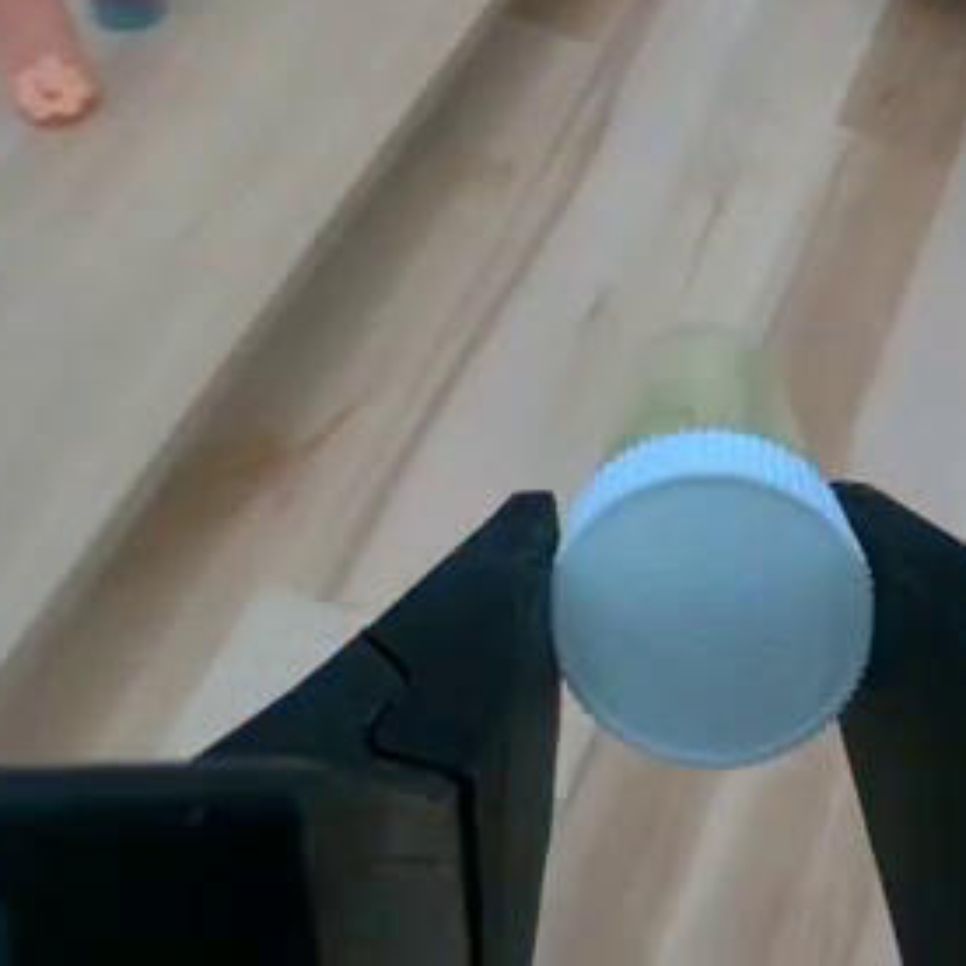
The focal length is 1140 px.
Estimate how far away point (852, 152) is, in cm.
38.7
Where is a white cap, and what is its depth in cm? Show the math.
Pixel: (712, 575)
Edges: (714, 432), (714, 764)
Size in pixels = 764 - 432 = 332 px
Actual size ≈ 2.6 cm
Distance = focal length × actual size / size in pixels = 1140 × 2.6 / 332 = 8.9 cm
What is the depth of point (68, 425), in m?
0.275
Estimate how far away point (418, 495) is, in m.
0.319
